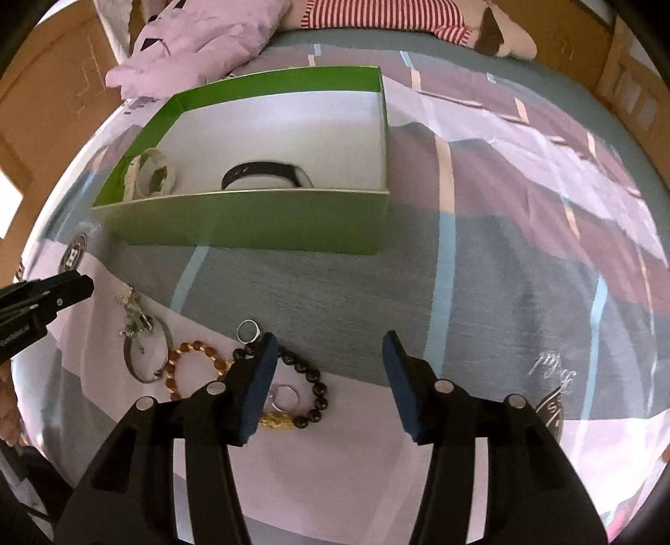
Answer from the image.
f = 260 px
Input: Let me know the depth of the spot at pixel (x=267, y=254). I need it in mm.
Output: About 208 millimeters
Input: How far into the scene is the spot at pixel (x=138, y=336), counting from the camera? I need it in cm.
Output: About 18.4 centimeters
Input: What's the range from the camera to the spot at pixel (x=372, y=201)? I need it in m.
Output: About 0.141 meters
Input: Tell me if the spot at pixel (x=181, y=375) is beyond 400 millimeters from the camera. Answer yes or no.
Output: No
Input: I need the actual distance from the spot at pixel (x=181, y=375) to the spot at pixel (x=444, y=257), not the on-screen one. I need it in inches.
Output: About 9.1 inches
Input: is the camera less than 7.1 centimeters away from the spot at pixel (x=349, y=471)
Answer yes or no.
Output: No
